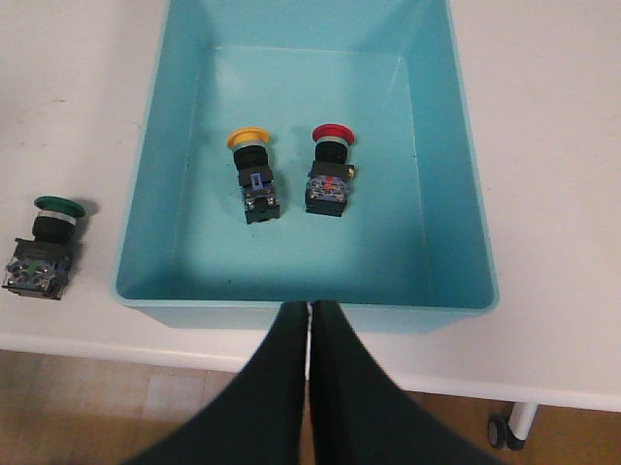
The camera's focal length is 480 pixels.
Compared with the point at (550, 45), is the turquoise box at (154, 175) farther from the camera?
no

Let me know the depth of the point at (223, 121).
455 mm

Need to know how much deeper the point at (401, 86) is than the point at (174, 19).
97 mm

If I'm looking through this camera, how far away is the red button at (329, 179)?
403 mm

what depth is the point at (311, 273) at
397 mm

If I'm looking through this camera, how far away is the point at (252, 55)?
492 mm

